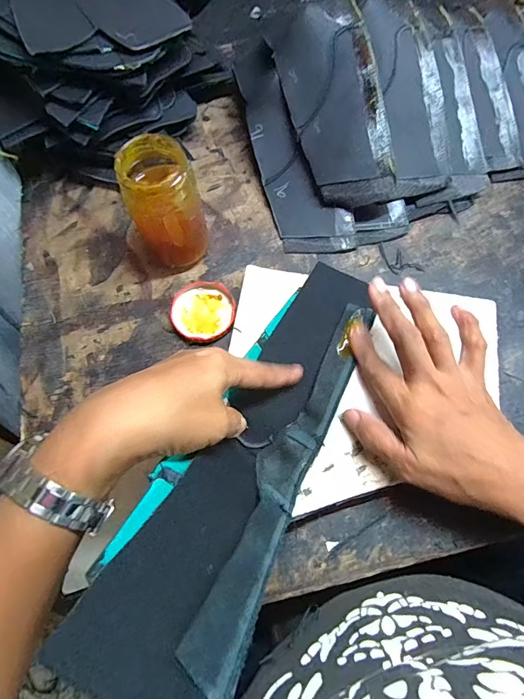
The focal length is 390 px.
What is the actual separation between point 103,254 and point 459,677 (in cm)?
41.6

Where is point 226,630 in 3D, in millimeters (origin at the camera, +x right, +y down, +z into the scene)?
(-15, 120, 167)

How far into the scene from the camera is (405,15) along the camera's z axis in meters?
0.363

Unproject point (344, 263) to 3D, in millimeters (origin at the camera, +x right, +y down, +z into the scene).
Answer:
(81, -85, 387)

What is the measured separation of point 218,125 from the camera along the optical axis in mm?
459

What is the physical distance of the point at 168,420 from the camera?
205 millimetres

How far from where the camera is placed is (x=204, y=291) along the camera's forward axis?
0.377 metres

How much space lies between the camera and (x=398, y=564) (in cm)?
29.1

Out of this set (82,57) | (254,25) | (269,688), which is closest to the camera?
(269,688)

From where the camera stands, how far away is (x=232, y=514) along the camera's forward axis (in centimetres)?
22.3

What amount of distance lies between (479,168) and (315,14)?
21.3 centimetres

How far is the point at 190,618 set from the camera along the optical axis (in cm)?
16.1

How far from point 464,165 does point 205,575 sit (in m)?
0.421

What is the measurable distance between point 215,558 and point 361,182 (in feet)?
1.084

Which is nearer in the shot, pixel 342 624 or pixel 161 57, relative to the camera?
pixel 342 624

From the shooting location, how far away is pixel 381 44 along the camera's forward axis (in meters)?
0.366

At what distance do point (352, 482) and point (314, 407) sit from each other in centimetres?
6.1

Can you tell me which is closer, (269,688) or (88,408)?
(88,408)

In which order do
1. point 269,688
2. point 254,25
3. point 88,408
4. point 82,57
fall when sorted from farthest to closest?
point 254,25 > point 82,57 > point 269,688 > point 88,408

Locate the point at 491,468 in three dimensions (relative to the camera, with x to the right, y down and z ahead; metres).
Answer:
(0.145, 0.075, 0.247)

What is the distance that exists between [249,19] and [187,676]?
691mm

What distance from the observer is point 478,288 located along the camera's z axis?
0.371m

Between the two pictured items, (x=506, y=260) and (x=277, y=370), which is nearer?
(x=277, y=370)
